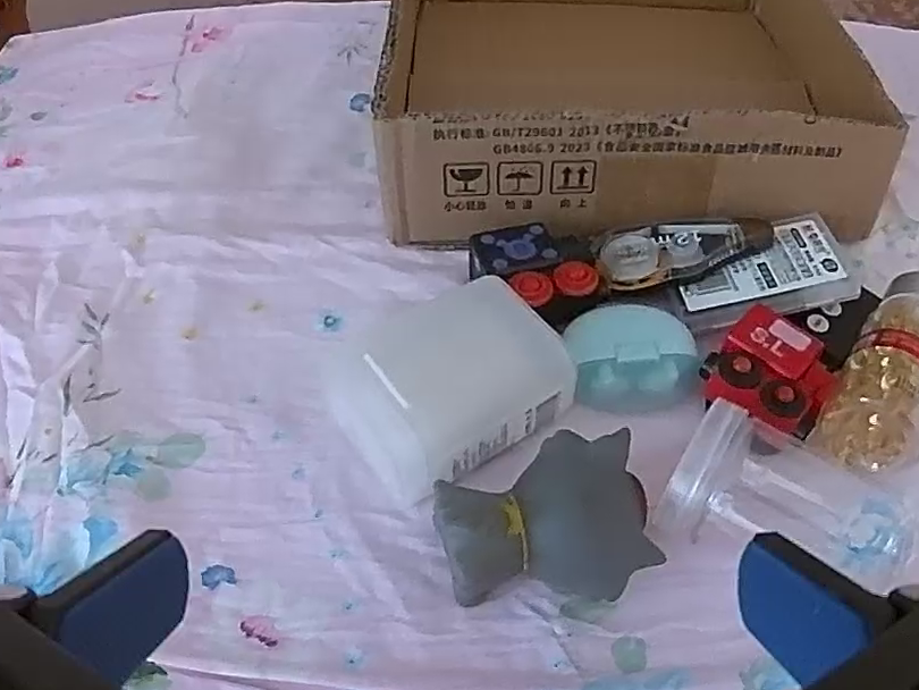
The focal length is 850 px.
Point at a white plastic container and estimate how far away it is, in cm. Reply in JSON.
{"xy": [458, 378], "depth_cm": 31.0}
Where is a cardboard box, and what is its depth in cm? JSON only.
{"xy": [565, 76], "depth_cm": 49.3}
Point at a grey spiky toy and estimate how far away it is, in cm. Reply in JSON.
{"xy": [572, 516], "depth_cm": 27.3}
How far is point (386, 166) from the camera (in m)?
0.369
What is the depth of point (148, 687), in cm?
26.5
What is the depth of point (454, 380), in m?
0.309
